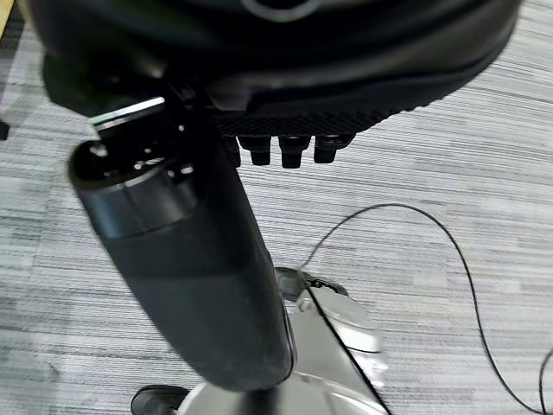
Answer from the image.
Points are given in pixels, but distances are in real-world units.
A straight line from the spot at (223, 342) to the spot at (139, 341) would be 634 mm long.
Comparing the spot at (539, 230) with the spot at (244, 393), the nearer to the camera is the spot at (244, 393).
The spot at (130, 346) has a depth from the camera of 573 mm.
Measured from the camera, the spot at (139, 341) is 577 mm away.
